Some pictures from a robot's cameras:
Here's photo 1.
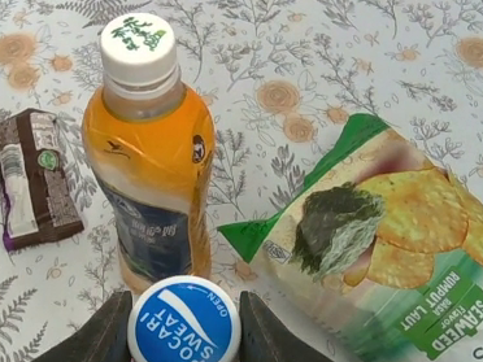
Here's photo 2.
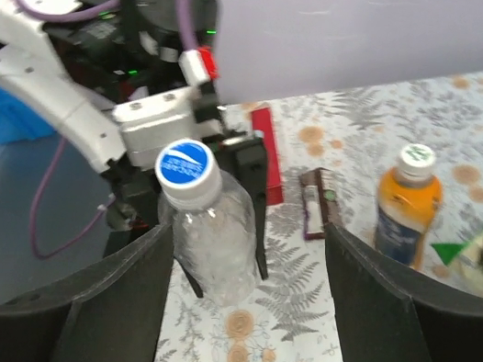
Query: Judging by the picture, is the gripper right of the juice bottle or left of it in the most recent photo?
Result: left
